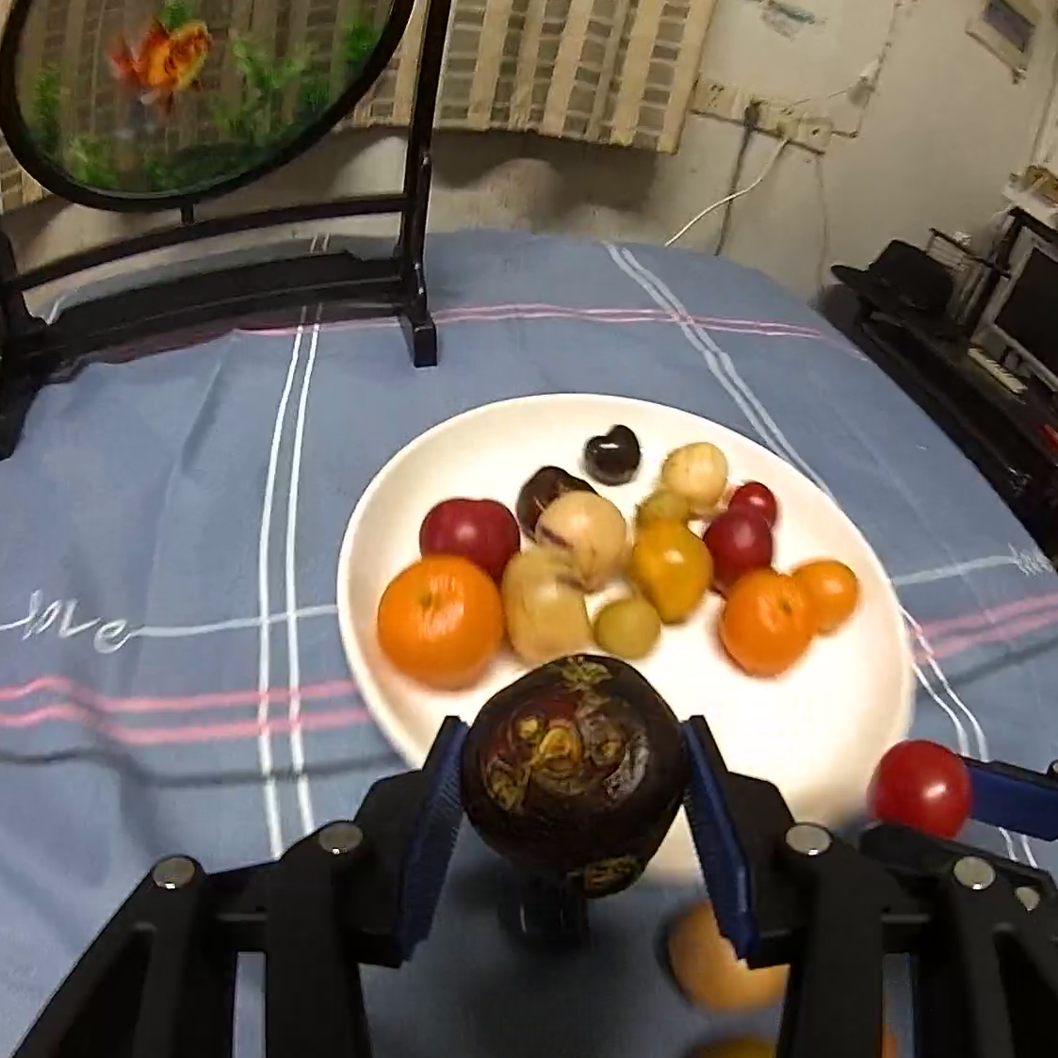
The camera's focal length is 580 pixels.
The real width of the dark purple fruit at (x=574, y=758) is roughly 4.3 cm.
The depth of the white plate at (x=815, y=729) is 23.5 cm.
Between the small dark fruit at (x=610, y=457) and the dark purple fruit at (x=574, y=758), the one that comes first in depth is the dark purple fruit.
